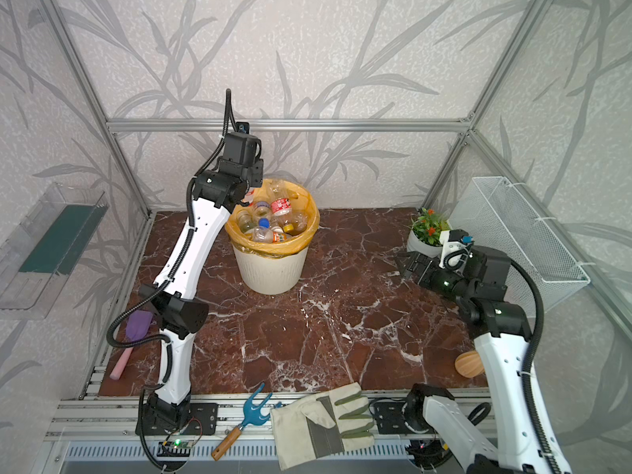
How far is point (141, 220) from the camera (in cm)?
125.8
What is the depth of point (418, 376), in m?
0.82
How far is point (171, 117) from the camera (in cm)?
95.2
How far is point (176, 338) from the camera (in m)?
0.57
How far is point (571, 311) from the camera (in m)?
0.67
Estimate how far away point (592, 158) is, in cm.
62.4
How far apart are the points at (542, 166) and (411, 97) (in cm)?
40.0
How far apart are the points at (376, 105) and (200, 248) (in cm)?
75.9
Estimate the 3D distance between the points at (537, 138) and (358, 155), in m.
0.49
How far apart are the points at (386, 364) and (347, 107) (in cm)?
79.6
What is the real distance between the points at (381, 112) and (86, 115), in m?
0.93
